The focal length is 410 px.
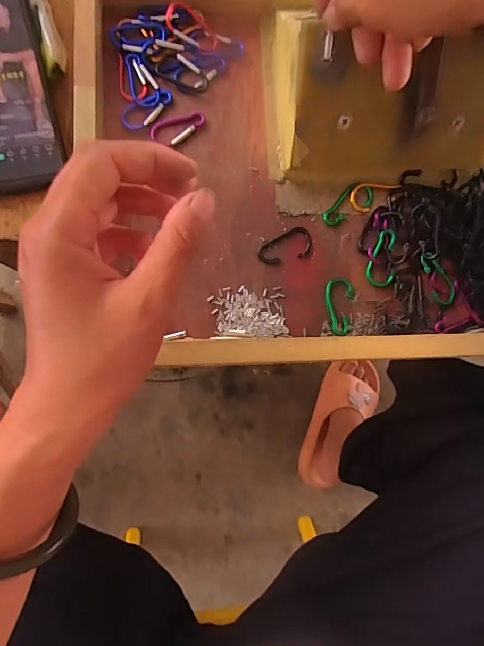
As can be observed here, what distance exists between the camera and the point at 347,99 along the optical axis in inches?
10.94

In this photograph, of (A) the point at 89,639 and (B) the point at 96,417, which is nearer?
(B) the point at 96,417

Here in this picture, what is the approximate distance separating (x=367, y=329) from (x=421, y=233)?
84 mm

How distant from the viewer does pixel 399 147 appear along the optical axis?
0.305 metres

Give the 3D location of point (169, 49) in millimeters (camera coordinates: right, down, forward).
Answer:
(-57, -215, 325)

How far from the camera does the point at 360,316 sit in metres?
0.319

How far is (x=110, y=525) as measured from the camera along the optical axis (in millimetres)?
771

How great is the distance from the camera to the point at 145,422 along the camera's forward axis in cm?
78.8

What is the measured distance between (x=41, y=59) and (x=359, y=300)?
30.2 centimetres

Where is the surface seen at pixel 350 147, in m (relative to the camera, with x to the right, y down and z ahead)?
(0.079, -0.129, 0.302)

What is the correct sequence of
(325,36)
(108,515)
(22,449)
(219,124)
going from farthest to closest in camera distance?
(108,515), (219,124), (325,36), (22,449)

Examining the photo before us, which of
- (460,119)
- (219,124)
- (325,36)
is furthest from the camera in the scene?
(219,124)

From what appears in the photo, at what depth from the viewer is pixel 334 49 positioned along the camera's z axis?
0.257 m

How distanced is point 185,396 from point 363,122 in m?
0.612

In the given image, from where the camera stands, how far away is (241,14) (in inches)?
13.28

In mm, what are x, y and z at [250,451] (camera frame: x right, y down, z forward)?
(16, 250, 803)

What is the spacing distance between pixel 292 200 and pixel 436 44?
131 millimetres

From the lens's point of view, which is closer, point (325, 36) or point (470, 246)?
point (325, 36)

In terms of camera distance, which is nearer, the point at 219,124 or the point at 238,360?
the point at 238,360

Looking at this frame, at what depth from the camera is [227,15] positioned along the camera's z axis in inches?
13.24

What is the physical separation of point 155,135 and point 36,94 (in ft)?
0.297

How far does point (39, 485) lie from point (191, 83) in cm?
30.3

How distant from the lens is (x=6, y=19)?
299 mm
